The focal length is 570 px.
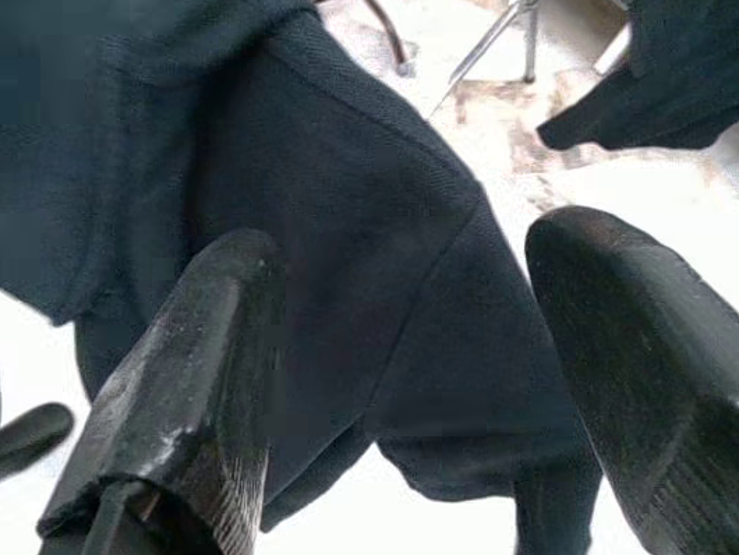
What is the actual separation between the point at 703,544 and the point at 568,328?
1.32 inches

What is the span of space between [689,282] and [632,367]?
0.49 inches

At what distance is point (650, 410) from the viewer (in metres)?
0.07

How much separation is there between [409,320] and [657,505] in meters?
0.08

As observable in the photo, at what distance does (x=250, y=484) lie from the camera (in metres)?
0.07

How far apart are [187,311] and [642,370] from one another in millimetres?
54

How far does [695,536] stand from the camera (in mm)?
63

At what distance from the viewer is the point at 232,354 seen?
62mm

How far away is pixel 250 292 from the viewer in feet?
0.23

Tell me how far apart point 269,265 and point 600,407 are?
50 millimetres

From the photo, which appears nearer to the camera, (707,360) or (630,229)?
(707,360)

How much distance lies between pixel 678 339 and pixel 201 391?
5.1 centimetres

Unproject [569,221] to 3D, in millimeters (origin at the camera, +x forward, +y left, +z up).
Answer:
(92, -32, 9)

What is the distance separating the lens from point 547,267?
0.10 m

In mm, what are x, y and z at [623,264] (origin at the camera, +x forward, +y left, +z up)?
(73, -32, 2)

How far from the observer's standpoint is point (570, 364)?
89mm

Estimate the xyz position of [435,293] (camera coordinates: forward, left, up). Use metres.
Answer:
(0.134, -0.016, -0.004)

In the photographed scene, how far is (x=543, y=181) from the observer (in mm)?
1072

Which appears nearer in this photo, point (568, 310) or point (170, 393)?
point (170, 393)

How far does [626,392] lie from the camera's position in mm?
70
